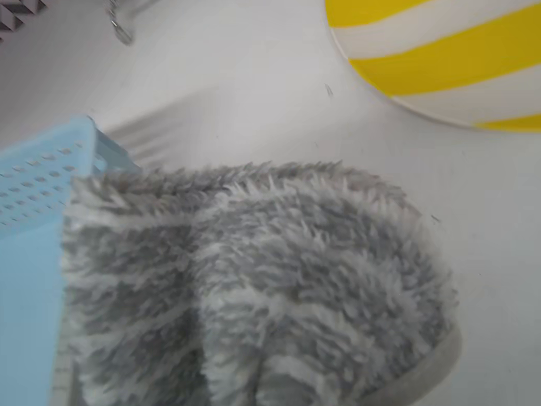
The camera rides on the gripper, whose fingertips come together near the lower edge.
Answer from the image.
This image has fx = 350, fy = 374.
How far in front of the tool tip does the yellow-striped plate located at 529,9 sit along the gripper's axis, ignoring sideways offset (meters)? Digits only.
0.152
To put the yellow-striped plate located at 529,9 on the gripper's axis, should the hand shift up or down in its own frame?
up
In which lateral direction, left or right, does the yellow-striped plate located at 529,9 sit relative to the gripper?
right
